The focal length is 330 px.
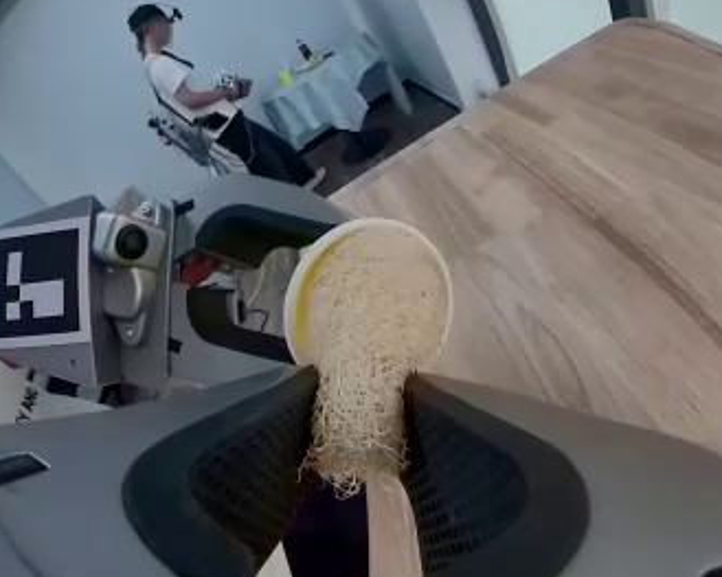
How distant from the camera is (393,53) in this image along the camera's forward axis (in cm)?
186.5

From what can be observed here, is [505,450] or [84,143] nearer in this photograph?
[505,450]

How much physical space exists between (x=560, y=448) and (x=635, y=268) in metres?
0.27

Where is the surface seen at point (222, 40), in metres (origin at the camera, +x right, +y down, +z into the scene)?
(-0.969, -1.613, 1.719)

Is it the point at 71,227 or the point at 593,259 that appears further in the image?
the point at 593,259

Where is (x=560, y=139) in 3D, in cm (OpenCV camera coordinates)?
(26.0, -17.9, 35.4)

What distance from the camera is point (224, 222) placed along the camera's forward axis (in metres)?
0.17

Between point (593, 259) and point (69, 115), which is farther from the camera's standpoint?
point (69, 115)

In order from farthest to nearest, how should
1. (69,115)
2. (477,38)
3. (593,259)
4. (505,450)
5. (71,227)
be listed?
(69,115)
(477,38)
(593,259)
(71,227)
(505,450)

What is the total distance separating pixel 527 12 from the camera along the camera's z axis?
93.1 centimetres

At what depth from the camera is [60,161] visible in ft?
6.76

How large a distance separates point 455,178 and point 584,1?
951 millimetres

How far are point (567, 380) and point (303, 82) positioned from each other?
173.0 cm

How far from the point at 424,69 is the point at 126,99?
2164 millimetres

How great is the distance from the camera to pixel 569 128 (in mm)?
353

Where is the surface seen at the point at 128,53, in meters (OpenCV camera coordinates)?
(-1.677, -1.526, 1.644)

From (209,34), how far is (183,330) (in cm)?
245.0

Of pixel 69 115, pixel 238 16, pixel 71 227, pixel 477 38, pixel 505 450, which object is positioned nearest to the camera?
pixel 505 450

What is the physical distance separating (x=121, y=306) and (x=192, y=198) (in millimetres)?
68

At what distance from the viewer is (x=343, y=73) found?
1436 mm

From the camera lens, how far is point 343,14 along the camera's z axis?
1693mm

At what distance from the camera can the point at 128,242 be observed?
0.472 ft

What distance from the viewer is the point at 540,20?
0.91 meters
